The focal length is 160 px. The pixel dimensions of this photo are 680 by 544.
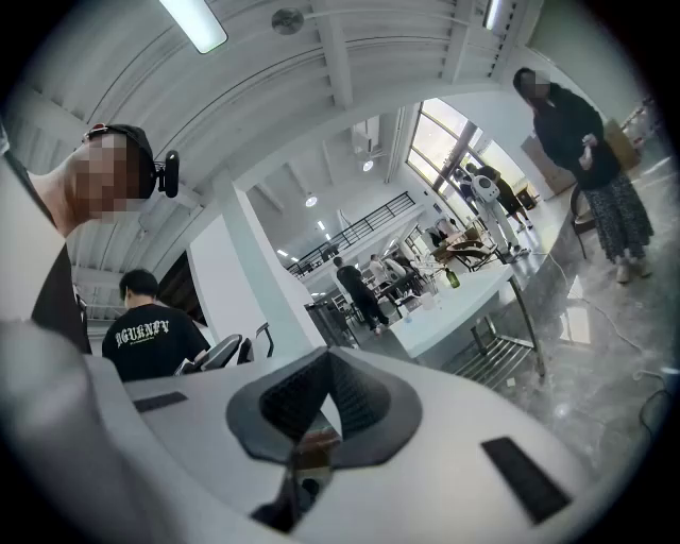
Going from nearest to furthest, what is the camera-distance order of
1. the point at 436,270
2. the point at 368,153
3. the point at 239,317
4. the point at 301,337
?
the point at 301,337, the point at 239,317, the point at 436,270, the point at 368,153

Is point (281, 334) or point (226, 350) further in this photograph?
point (281, 334)

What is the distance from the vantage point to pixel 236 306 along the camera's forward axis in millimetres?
1506

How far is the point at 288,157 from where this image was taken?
55.97 inches

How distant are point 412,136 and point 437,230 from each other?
400.1 cm

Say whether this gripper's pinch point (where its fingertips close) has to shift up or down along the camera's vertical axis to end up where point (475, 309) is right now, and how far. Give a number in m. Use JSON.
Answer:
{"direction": "down", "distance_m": 0.121}

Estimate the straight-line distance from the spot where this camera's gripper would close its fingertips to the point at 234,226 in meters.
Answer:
1.397

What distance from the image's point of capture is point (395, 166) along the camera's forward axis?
628.3cm

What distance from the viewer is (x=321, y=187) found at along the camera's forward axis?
7116 millimetres

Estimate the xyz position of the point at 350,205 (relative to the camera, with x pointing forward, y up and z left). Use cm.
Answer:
(765.9, 327.7, -87.5)

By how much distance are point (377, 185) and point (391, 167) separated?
1339 mm

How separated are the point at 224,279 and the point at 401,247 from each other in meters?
9.249

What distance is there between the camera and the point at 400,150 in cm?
533.1

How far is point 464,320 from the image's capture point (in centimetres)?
57.2

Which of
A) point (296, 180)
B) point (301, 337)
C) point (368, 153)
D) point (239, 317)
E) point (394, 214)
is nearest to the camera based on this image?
point (301, 337)

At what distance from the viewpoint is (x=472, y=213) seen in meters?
4.588

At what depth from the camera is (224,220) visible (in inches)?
47.48

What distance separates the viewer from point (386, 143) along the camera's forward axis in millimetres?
5219

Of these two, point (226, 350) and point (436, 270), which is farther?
point (436, 270)

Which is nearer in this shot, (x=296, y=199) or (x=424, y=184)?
(x=424, y=184)

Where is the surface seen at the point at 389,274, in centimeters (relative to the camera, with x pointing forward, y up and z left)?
(240.8, -5.6, -88.2)

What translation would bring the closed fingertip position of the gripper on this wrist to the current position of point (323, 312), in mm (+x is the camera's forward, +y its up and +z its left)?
(2281, -584, 131)

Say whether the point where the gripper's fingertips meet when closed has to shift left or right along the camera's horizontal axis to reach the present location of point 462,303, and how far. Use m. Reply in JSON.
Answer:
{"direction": "right", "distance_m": 0.656}

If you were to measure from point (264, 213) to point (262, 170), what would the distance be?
6188 mm

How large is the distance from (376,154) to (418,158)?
67.97 inches

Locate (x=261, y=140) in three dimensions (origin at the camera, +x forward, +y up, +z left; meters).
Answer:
(1.255, 1.293, 0.699)

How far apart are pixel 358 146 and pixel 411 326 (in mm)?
6300
